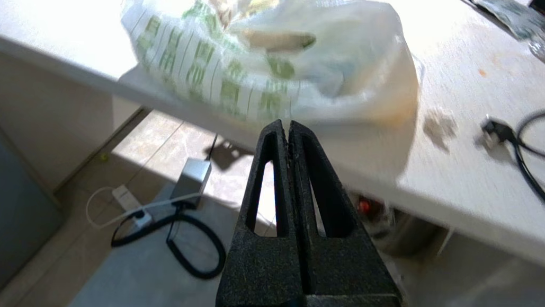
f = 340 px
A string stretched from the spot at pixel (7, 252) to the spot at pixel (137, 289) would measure 40.7 centimetres.
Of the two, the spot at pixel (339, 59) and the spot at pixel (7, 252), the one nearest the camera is the spot at pixel (339, 59).
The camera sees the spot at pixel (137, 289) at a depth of 109.1 centimetres.
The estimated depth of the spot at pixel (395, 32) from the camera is 36.4 centimetres.
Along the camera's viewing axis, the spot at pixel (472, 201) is 39.6 centimetres out.
